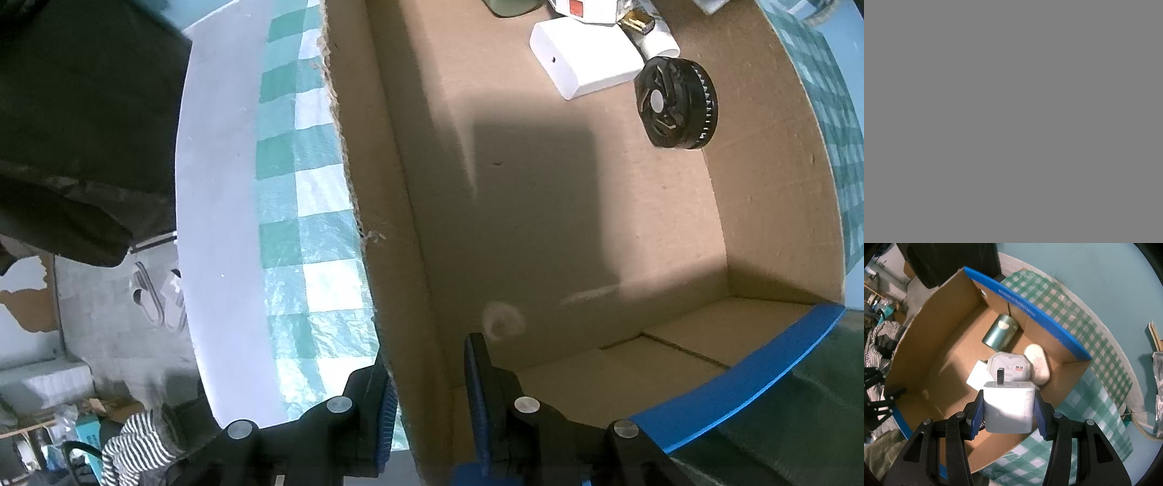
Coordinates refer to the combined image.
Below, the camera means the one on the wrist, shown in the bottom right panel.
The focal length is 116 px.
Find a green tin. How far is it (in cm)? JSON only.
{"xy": [1000, 332], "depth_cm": 17.8}
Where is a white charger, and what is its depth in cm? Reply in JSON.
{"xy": [1008, 407], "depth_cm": 9.9}
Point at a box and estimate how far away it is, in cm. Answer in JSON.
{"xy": [926, 347], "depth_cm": 18.8}
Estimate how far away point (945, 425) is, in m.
0.065
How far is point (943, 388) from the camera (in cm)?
22.2
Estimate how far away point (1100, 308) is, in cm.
41.1
